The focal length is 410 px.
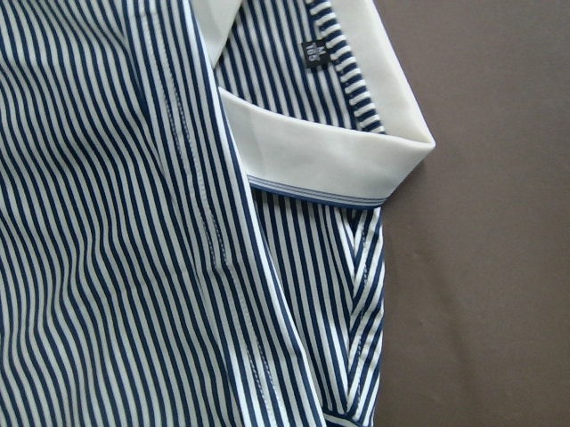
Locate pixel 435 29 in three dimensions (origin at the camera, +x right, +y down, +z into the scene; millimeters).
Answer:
(80, -98, 221)

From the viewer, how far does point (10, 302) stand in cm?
24.0

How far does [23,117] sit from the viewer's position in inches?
9.31

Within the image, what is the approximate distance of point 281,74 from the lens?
8.83 inches

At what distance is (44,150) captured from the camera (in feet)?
0.777

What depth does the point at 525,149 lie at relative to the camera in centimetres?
21.4

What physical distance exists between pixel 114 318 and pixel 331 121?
0.162 meters

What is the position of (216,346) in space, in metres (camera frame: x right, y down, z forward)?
(-0.037, 0.072, 0.222)

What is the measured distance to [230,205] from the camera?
0.698ft

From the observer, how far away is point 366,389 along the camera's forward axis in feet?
0.699

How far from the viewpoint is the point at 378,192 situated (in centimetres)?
20.9

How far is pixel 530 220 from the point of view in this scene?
21.3 cm

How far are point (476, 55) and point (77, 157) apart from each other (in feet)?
0.749

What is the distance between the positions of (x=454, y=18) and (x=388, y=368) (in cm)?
19.1

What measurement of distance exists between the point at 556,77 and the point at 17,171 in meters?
0.303

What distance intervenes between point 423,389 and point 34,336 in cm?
21.7

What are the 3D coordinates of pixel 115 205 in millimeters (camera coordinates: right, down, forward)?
(-96, -4, 233)

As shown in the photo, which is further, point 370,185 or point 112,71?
point 112,71

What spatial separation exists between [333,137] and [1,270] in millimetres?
209
